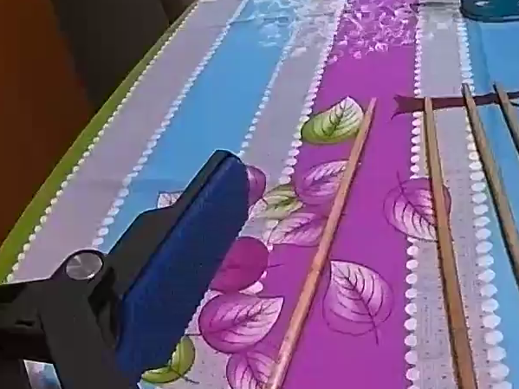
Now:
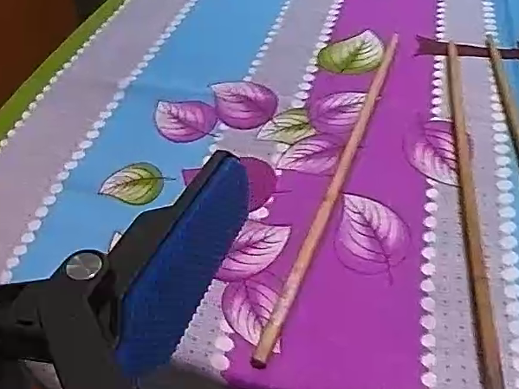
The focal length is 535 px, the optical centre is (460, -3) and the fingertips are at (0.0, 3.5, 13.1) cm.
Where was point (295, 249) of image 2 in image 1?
[287, 317]
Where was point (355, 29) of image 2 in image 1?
[335, 98]
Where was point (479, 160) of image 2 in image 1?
[457, 213]
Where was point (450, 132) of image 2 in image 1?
[428, 188]
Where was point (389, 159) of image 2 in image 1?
[371, 223]
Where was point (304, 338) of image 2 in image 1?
out of view
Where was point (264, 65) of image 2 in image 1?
[252, 146]
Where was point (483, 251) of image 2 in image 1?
[462, 302]
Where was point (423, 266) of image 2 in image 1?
[406, 322]
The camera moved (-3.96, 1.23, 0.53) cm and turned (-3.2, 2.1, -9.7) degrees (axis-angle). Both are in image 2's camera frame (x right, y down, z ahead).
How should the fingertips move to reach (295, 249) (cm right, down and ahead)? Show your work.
In image 1: (287, 317)
Lens distortion: too large to triangulate
Estimated depth ~ 20.9 cm
Right of the camera ~ -7.3 cm
Down from the camera ~ 11.1 cm
From the fingertips = (right, down, depth) - fingertips = (-7.3, 11.1, 20.9) - (0.0, 3.5, 13.1) = (-7.3, 7.6, 7.8) cm
Between the fingers? no
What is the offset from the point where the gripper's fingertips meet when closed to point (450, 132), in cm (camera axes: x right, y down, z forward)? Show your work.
In image 1: (428, 188)
Lens distortion: small
With the camera's turn undone = (428, 188) rotated by (3.2, -2.1, 9.7) degrees = (380, 146)
Disparity in x = 380 - 450 = -70 px
Pixels from centre = 380 - 460 = -80 px
Depth = (focal length * move right - pixels from centre * move ahead) / disparity = (535 * (-3.96) - (-80) * 0.53) / (-70) = (-2118.6 - (-42.4)) / (-70) = -2076.2 / (-70) = 29.7 cm
Right of the camera ~ -0.6 cm
Down from the camera ~ 7.7 cm
From the fingertips = (right, down, depth) - fingertips = (-0.6, 7.7, 29.7) - (0.0, 3.5, 13.1) = (-0.6, 4.2, 16.6) cm
Between the fingers? no
